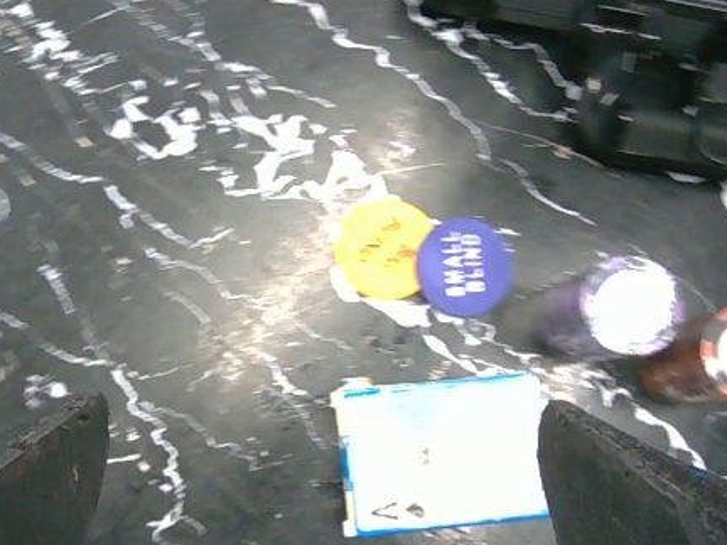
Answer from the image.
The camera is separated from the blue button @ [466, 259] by 35.0 centimeters.
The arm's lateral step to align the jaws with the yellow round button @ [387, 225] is 3.0 centimeters right.
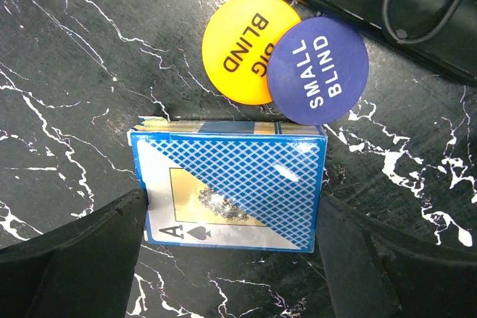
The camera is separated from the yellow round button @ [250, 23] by 12.7 centimeters.
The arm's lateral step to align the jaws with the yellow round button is 1.0 centimeters right.
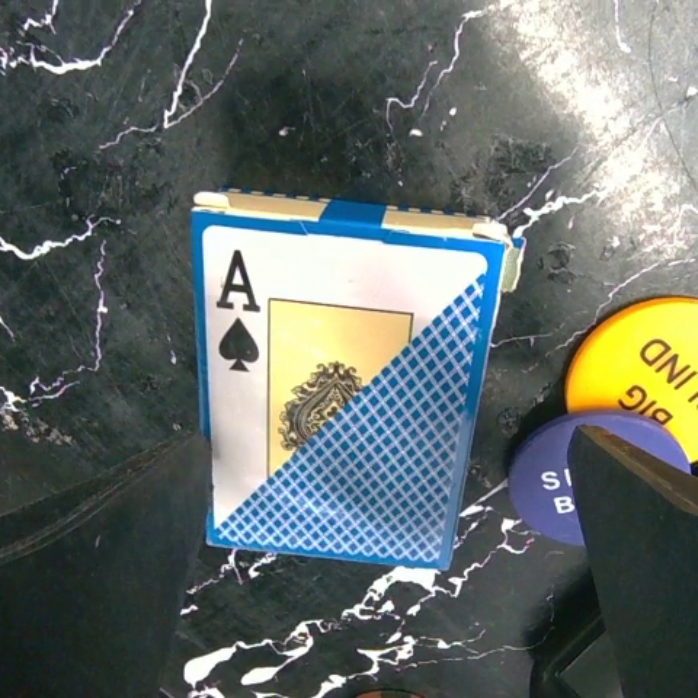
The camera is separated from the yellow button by 15.7 centimeters.
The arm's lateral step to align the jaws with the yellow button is 7.5 centimeters right.
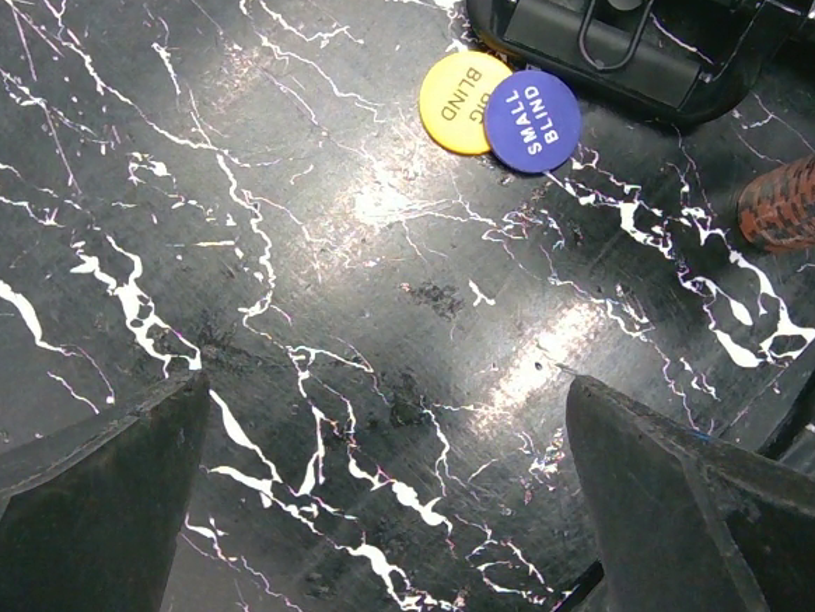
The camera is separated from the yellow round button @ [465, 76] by 28.6 centimeters.
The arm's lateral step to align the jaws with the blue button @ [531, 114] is 6.6 centimeters right.
